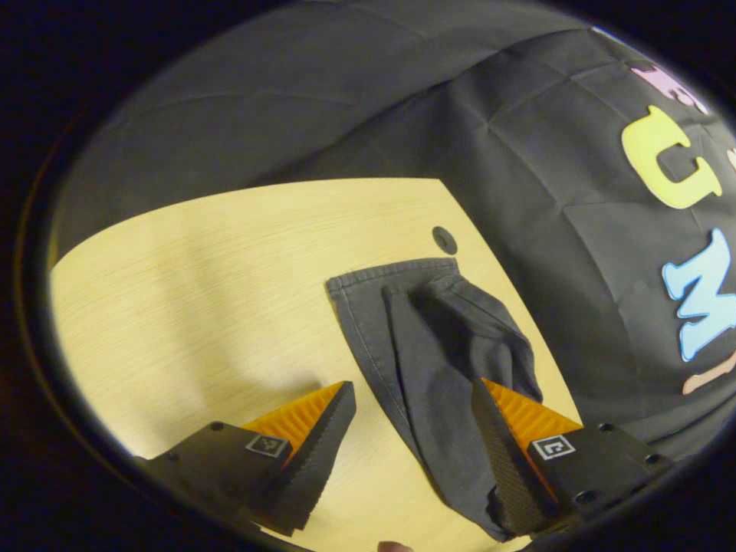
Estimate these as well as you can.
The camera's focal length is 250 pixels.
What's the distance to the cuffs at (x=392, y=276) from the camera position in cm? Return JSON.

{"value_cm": 31.3}

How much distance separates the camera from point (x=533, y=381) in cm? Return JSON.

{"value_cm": 22.4}

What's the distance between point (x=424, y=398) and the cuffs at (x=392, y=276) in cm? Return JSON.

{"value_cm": 17.4}

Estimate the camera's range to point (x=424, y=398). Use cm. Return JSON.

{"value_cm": 23.7}

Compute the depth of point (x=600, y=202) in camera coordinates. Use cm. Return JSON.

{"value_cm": 43.1}

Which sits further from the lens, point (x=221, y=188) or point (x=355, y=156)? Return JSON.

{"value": "point (x=355, y=156)"}

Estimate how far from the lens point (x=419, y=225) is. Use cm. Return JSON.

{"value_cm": 43.0}

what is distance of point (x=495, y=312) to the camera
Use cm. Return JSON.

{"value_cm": 23.6}

